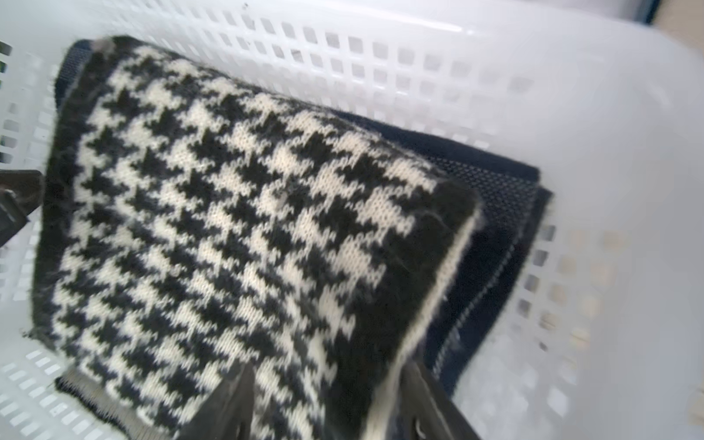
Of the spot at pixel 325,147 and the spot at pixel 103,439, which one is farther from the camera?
the spot at pixel 103,439
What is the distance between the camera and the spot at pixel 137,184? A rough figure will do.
147 mm
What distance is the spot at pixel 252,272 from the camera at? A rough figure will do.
135 mm
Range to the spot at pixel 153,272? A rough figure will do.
150 mm
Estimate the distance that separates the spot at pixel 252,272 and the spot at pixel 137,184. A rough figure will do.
80 mm
